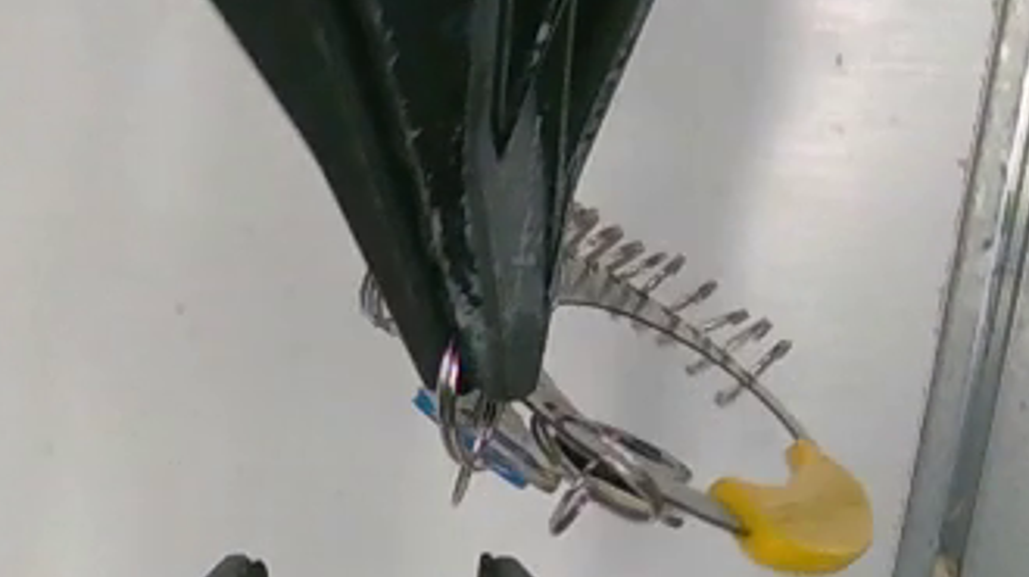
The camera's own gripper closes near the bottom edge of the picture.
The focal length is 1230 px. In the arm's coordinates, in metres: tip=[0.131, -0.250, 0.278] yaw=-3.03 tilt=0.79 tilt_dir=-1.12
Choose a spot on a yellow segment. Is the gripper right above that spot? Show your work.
Yellow segment: at (815, 538)
Where the gripper would land: (646, 379)
Offset right in the picture ≈ 0.052 m
Offset up in the picture ≈ -0.005 m
Picture right, in the arm's axes = (cos(yaw), sin(yaw)) = (cos(-3.03), sin(-3.03)) = (-0.994, -0.111)
Picture up, in the arm's axes = (-sin(yaw), cos(yaw)) = (0.111, -0.994)
Move = offset right × picture right + offset up × picture up = 0.052 × (-0.994, -0.111) + (-0.005) × (0.111, -0.994) = (-0.052, -0.001) m
Goal = tip + move = (0.131, -0.250) + (-0.052, -0.001) = (0.079, -0.251) m
Length of the move = √((-0.052)² + (-0.001)²) = 0.052 m
Lined up (within 0.02 m)? 0.052 ≥ 0.02, so no
